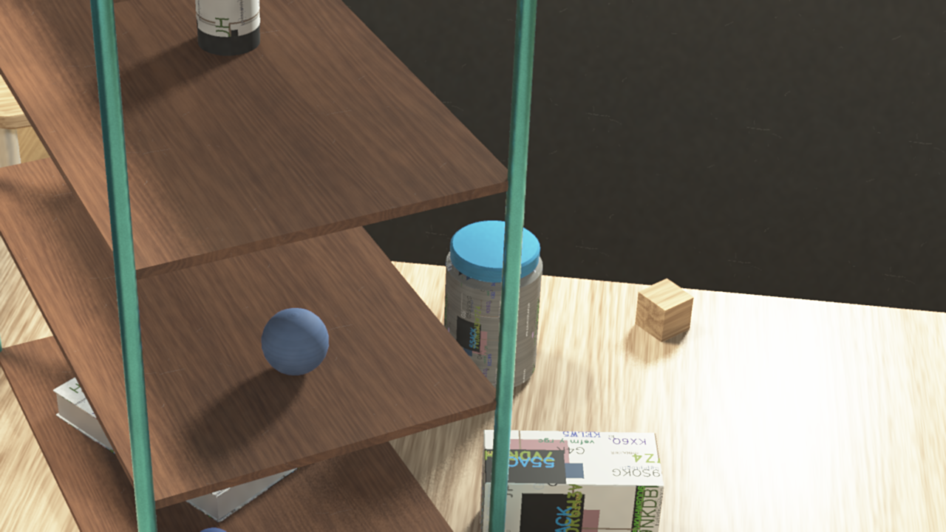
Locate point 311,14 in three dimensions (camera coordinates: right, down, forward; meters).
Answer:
(-0.119, -0.185, 1.343)

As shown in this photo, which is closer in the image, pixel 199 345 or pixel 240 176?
pixel 240 176

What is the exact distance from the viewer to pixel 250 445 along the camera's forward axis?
1.210 m

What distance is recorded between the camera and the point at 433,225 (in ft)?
6.936

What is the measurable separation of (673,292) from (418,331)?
38.6 centimetres

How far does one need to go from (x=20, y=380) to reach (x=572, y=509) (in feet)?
1.645

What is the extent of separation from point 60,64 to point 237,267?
0.698ft

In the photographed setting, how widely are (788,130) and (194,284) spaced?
85.5cm

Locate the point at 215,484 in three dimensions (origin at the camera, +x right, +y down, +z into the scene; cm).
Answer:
(-16.7, 14.1, 117.9)

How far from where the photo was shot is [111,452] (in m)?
1.473

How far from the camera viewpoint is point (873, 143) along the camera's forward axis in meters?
1.990

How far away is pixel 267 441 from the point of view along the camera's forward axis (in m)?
1.215

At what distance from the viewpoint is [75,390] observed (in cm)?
149.5

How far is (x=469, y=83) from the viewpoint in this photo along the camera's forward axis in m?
2.004

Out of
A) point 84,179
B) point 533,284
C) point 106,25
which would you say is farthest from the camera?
point 533,284

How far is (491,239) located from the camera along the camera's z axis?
153.0 cm

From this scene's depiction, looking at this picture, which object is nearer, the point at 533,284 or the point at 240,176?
the point at 240,176
